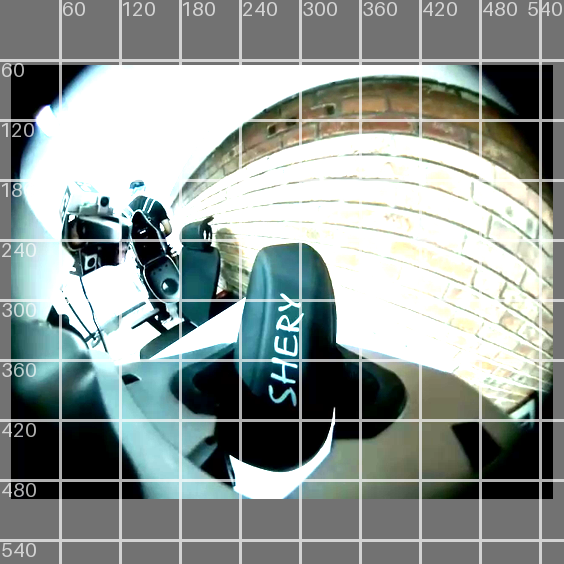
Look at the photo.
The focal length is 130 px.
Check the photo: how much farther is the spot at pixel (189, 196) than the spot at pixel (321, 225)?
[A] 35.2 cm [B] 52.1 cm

B

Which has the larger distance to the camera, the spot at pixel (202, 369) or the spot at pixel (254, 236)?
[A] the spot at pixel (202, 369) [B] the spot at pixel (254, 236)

B

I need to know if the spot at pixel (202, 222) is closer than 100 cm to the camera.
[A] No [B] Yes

B

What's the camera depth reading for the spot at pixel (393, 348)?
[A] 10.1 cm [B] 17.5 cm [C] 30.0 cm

C

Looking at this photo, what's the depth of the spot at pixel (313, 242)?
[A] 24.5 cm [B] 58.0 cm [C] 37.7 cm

C

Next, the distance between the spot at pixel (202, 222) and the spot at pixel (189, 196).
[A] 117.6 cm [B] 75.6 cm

B

